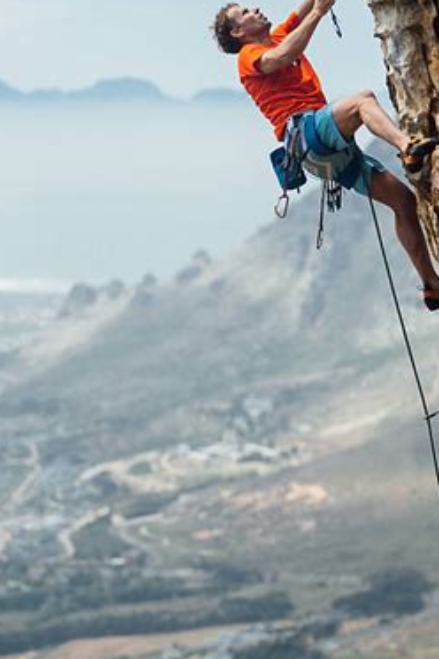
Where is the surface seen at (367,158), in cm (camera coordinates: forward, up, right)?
(1883, 195, 169)

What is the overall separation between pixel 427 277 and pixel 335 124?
7.23 ft

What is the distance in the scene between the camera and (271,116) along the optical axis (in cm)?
1899

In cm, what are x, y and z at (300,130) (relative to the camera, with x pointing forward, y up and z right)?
(1854, 223, 90)

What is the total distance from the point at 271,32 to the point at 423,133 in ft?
8.11

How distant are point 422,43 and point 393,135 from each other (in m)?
1.02

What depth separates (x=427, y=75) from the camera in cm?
1750

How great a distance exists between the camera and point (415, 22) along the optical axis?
17.4m

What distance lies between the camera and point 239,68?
18.9 metres

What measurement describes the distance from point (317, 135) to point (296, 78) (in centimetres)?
86

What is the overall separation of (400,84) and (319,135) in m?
1.18

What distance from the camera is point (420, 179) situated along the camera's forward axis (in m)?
17.7

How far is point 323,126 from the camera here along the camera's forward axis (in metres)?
18.2

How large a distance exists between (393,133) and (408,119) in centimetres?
46

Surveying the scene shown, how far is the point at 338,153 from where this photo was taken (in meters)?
18.5

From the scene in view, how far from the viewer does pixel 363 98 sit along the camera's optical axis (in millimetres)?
17759

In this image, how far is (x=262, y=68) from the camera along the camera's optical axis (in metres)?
18.3

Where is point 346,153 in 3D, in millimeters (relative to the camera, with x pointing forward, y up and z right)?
(18491, 1972, 1417)
